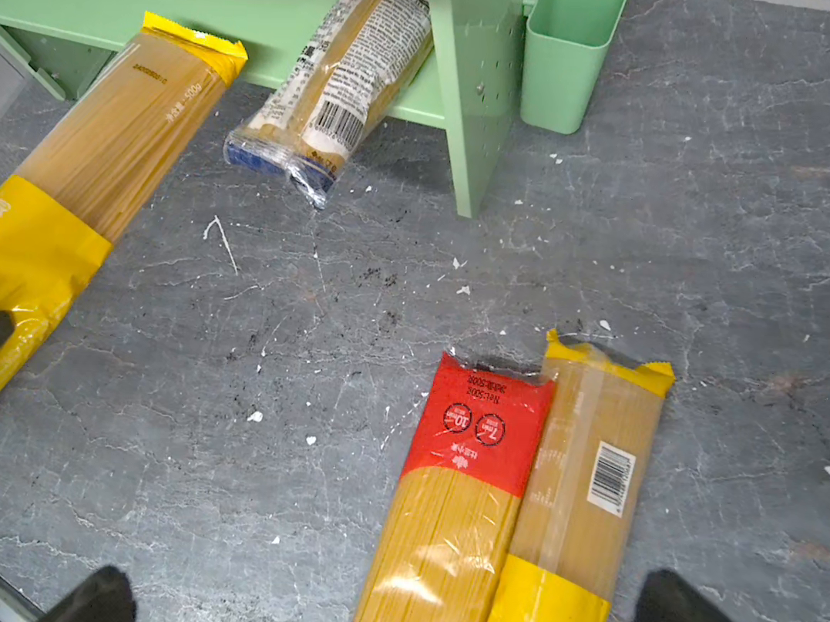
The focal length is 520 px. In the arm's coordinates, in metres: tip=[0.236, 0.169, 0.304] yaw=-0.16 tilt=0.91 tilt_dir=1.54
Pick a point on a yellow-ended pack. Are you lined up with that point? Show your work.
Yellow-ended pack: at (550, 611)
Spot straight below the gripper: (464, 566)
Gap right in the picture ≈ 0.050 m
Gap up in the picture ≈ -0.021 m
Picture right, in the arm's axes = (cos(yaw), sin(yaw)) = (cos(-0.16), sin(-0.16)) = (0.987, -0.159)
Picture up, in the arm's axes = (-sin(yaw), cos(yaw)) = (0.159, 0.987)
Move = gap right * picture right + gap up * picture up = 0.050 * (0.987, -0.159) + (-0.021) * (0.159, 0.987) = (0.046, -0.029) m
Target = tip + move = (0.236, 0.169) + (0.046, -0.029) = (0.282, 0.140) m
Length of the move = sqrt(0.046^2 + (-0.029)^2) = 0.054 m
Lined up (within 0.02 m)? 0.054 >= 0.02, so no
